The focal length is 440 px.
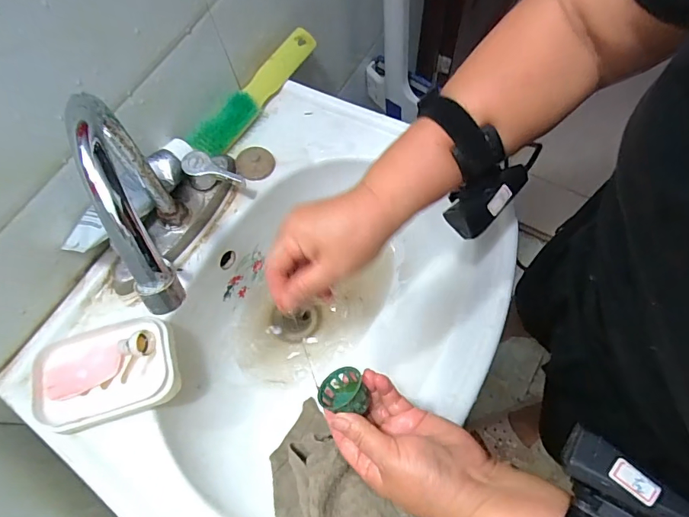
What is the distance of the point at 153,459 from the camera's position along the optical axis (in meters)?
0.392

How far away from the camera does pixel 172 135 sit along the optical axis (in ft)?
1.530

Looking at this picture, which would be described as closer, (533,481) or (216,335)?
(533,481)

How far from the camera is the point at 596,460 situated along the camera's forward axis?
26.3 centimetres

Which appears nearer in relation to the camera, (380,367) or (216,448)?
(216,448)

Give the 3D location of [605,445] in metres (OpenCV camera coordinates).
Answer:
(0.157, 0.112, 0.265)

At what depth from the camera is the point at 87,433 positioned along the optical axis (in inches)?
15.48

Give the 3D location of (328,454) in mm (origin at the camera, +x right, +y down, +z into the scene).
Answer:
(-12, 156, 352)

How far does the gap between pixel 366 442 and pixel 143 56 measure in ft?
1.232

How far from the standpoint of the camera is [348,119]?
0.530m

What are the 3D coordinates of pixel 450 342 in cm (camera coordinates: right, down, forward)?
(10.4, 8.3, 43.4)

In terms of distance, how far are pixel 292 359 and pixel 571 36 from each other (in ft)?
1.359

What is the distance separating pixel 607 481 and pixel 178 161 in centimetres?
44.3

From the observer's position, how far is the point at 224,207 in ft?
1.612

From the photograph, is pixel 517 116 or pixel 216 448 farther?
pixel 216 448

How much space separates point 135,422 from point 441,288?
0.331m

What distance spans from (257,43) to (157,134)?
171 millimetres

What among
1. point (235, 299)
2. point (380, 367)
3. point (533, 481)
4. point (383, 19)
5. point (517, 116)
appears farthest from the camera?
point (383, 19)

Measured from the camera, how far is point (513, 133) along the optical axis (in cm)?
32.0

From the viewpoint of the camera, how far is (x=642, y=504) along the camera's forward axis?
0.247 metres

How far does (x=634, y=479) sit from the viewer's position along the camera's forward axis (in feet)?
0.830

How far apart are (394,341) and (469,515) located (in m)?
0.227

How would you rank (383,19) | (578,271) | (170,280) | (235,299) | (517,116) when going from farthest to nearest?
(383,19) → (235,299) → (578,271) → (517,116) → (170,280)
